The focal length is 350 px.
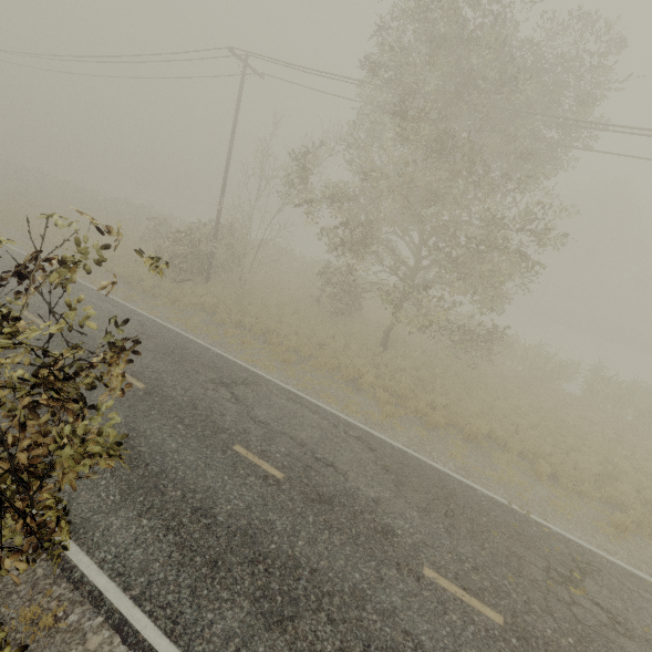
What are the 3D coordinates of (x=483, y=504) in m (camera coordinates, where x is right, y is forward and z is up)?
(4.11, 9.31, -4.65)

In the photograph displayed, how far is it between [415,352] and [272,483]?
11.6 meters

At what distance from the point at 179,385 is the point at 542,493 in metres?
11.4

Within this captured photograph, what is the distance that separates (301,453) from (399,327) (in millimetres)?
13637

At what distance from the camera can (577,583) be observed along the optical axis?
25.2ft

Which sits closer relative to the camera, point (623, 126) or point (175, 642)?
point (175, 642)

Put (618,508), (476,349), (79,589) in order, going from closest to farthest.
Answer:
(79,589)
(618,508)
(476,349)

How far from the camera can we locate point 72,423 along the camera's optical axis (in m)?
4.32

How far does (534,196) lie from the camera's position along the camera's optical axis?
11172 mm

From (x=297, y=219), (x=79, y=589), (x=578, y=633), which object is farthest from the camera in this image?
(x=297, y=219)

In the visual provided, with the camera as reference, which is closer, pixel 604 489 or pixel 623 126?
pixel 623 126

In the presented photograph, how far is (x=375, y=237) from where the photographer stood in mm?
14589

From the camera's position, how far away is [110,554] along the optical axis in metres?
6.06

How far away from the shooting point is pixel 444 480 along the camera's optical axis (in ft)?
32.2

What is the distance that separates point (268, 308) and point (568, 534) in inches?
628

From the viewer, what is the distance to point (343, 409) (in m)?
12.2

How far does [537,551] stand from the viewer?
823 centimetres

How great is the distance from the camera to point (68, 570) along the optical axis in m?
5.77

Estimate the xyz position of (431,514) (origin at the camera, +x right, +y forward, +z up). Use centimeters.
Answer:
(250, 848, -447)

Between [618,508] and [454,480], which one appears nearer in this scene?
[454,480]

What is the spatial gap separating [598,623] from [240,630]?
6.81 m

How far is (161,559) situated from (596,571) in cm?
935
